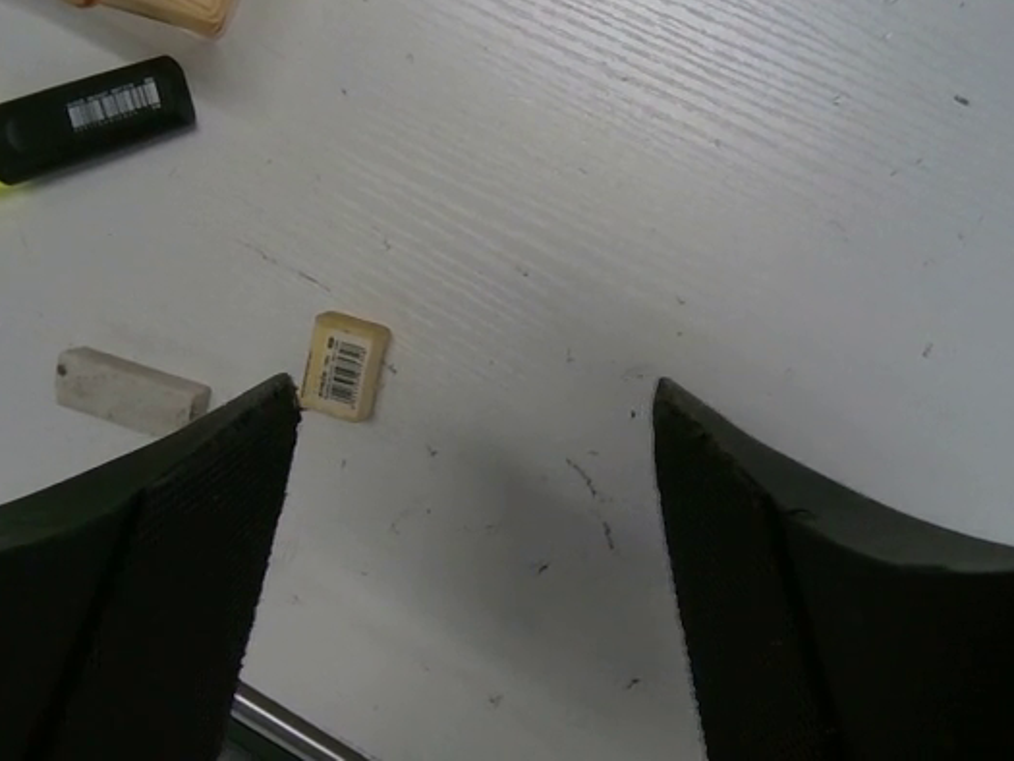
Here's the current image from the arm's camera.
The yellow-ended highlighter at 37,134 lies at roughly 25 cm from the camera.
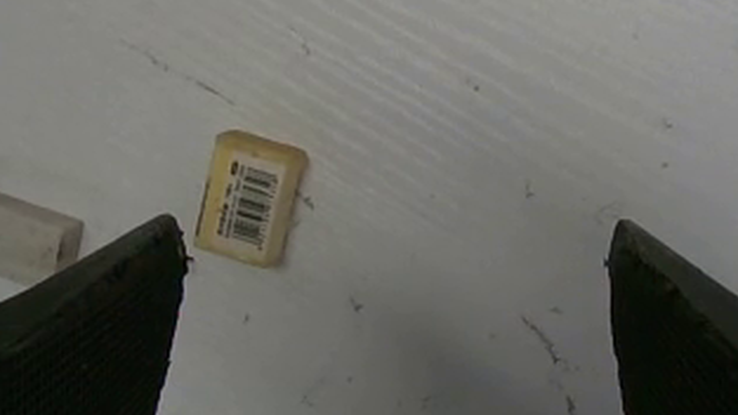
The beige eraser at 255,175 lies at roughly 24 cm from the camera.
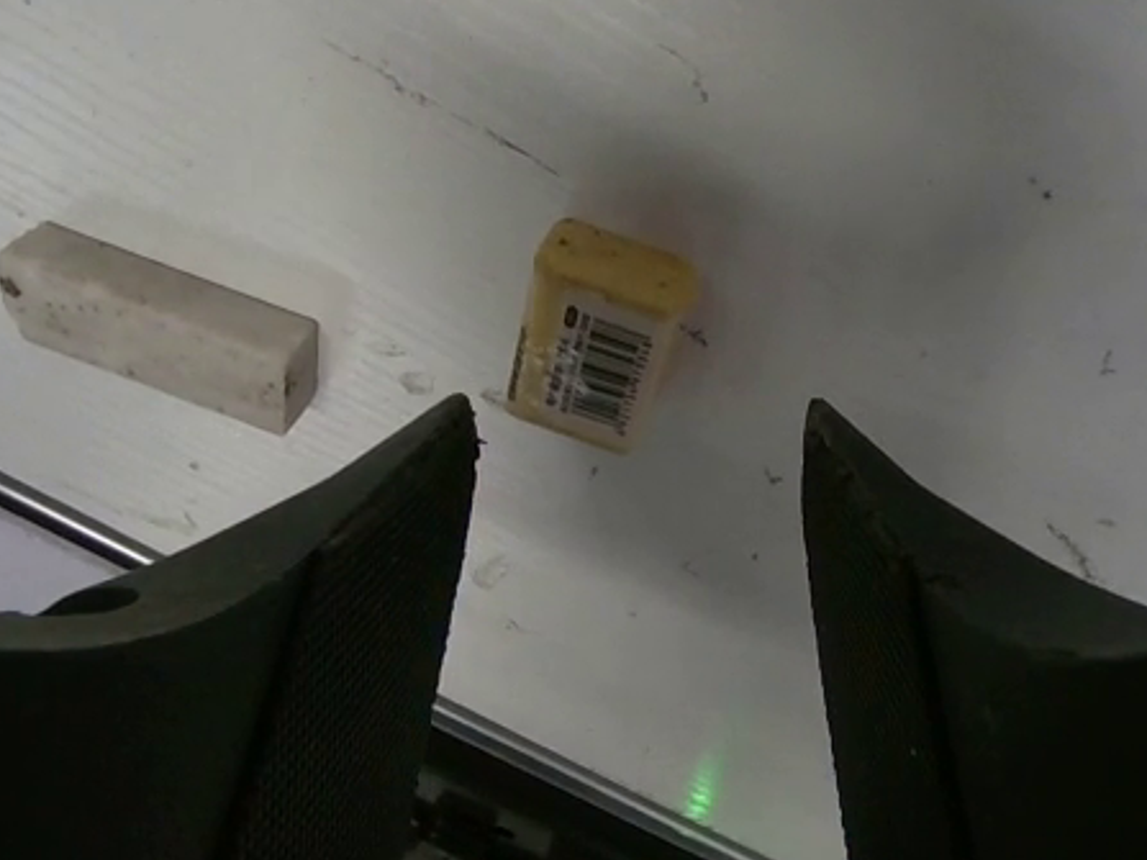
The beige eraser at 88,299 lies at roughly 17 cm from the camera.
